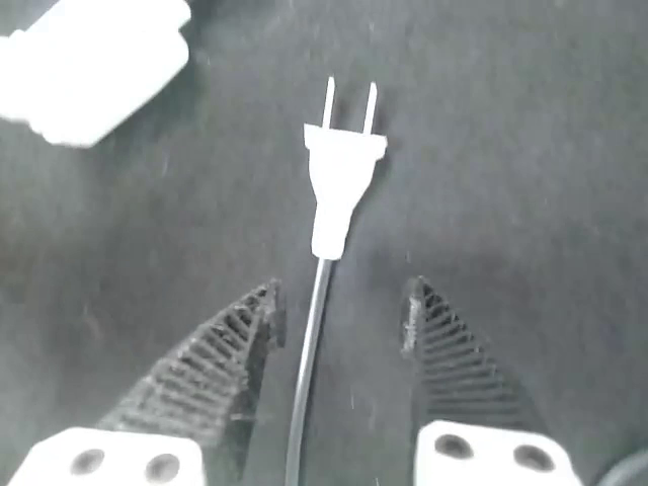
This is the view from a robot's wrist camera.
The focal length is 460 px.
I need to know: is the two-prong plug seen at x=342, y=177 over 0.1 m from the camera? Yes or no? Yes
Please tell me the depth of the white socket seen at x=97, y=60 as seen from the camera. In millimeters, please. 134 mm
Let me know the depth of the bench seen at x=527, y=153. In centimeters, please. 14.4 cm
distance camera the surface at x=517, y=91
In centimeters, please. 14.2 cm
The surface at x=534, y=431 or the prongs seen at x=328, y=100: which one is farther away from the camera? The prongs seen at x=328, y=100
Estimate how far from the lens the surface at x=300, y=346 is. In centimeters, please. 16.1 cm
